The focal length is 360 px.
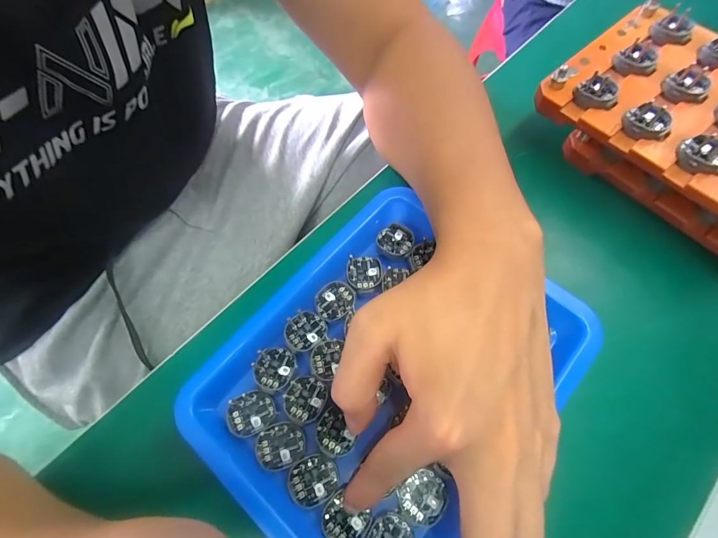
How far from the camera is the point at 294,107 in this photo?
1.469 ft

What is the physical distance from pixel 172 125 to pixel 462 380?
334 mm

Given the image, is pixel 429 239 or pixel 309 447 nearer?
pixel 309 447

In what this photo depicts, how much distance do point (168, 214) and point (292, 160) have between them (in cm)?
14.7

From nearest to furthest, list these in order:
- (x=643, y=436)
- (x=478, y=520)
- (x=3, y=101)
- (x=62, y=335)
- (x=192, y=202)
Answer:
(x=478, y=520) < (x=3, y=101) < (x=643, y=436) < (x=62, y=335) < (x=192, y=202)

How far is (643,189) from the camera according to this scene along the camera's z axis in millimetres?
271

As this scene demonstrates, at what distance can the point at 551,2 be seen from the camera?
2.255 ft

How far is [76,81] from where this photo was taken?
201 millimetres

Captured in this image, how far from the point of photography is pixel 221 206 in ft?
1.346

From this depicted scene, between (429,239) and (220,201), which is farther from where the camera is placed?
(220,201)

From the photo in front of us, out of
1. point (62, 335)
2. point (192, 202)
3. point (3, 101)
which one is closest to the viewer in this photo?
point (3, 101)

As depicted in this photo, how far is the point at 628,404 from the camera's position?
237mm

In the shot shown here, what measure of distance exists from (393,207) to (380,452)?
0.166 meters

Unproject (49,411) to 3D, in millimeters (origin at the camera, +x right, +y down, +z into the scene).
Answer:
(-328, 150, 382)

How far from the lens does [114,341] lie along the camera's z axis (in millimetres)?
345

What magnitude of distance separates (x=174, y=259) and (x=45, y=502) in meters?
0.239

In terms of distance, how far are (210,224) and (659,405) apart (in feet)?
1.375

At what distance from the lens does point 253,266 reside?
15.47 inches

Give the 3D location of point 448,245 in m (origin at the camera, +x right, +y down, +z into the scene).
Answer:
(0.045, -0.012, 0.180)

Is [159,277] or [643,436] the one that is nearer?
[643,436]

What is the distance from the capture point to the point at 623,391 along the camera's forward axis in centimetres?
24.4

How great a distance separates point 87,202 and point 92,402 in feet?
0.657

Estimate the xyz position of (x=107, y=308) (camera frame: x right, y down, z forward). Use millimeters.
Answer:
(-237, 38, 341)
